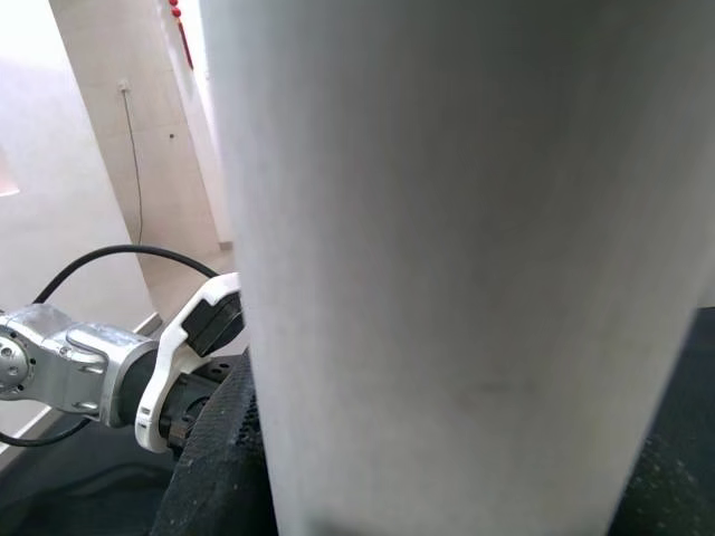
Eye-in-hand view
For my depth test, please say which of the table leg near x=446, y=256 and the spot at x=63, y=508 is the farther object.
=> The spot at x=63, y=508
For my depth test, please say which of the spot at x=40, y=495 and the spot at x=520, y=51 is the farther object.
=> The spot at x=40, y=495
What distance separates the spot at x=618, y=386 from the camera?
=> 0.055 m
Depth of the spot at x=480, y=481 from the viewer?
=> 0.059 m
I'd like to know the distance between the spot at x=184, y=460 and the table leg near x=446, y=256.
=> 0.048 m
